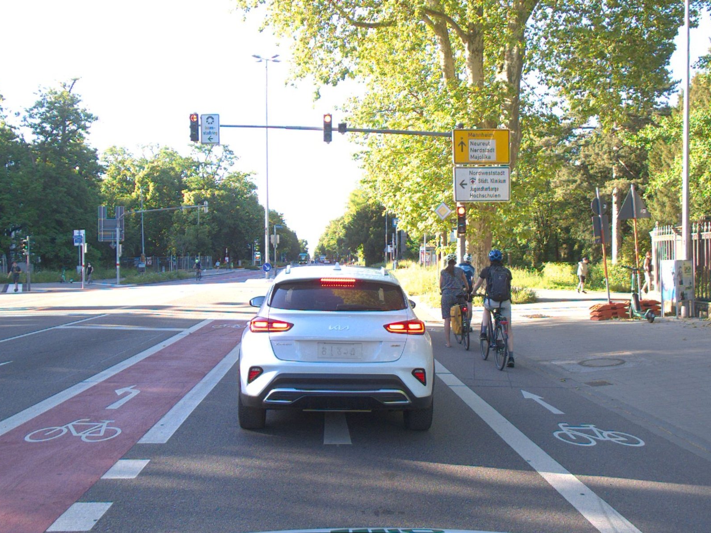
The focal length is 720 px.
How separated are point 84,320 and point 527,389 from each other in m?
12.9

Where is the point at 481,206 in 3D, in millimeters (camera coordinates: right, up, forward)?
(4508, 2060, 25830)

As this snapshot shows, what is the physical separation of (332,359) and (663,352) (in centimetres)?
732

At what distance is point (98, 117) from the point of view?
64891 mm

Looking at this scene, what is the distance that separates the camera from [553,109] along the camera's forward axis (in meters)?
25.4

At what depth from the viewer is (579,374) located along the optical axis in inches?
403

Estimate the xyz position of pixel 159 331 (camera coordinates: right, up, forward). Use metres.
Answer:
(-4.31, -1.35, 15.74)

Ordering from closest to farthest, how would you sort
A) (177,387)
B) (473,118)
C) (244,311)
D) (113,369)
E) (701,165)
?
(177,387) < (113,369) < (701,165) < (244,311) < (473,118)

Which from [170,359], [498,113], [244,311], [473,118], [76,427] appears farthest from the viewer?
[498,113]

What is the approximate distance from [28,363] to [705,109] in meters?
15.6

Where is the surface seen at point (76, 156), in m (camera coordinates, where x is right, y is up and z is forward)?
(-24.81, 9.32, 63.55)

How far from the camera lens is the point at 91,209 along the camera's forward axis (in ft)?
219

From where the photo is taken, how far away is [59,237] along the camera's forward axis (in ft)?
201

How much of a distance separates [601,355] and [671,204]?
1618 inches

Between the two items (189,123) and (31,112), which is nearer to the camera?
(189,123)

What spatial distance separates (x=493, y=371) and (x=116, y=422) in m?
5.59

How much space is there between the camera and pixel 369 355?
611 centimetres

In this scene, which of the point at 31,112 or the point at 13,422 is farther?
the point at 31,112

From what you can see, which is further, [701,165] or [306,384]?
[701,165]

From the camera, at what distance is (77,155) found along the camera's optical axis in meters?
63.3

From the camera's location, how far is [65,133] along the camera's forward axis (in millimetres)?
61096

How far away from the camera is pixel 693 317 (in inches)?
624

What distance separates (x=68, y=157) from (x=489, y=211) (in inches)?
1877
